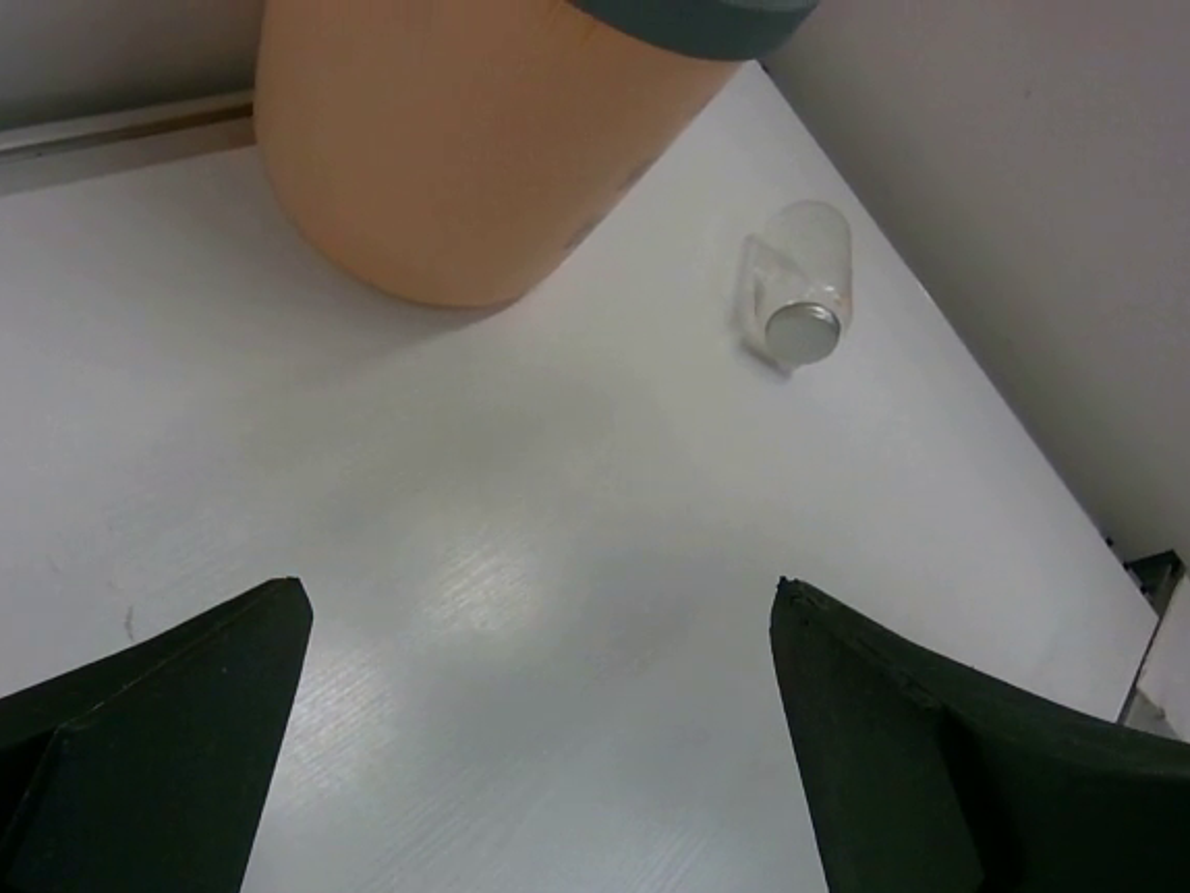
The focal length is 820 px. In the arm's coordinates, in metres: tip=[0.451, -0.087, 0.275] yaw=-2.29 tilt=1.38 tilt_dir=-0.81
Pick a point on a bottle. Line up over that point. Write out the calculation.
Bottle: at (450, 143)
Spot straight below the gripper: (295, 793)
Gap right in the picture: about 0.007 m
Gap up in the picture: about 0.260 m
Picture right, in the arm's axes = (cos(yaw), sin(yaw)) = (cos(-2.29), sin(-2.29)) = (-0.659, -0.752)
Picture up, in the arm's axes = (-sin(yaw), cos(yaw)) = (0.752, -0.659)
Move = gap right * picture right + gap up * picture up = 0.007 * (-0.659, -0.752) + 0.260 * (0.752, -0.659) = (0.191, -0.177) m
Target = tip + move = (0.451, -0.087) + (0.191, -0.177) = (0.642, -0.264) m
Distance to move = sqrt(0.191^2 + (-0.177)^2) = 0.260 m
Lined up to begin with (within 0.02 m)? 0.260 >= 0.02, so no
